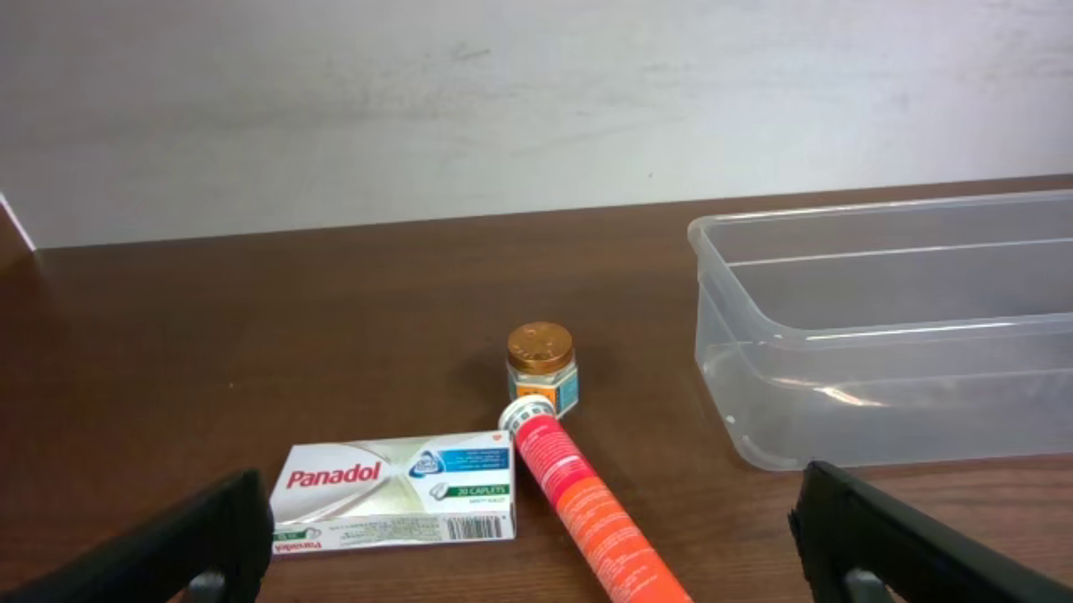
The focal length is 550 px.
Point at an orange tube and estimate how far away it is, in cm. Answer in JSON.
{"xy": [634, 568], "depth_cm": 22.4}
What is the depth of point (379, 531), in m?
0.26
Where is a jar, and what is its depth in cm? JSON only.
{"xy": [542, 367], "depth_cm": 31.7}
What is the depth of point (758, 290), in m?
0.36
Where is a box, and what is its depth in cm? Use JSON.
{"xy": [408, 491], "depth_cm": 26.6}
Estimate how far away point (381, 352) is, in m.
0.41
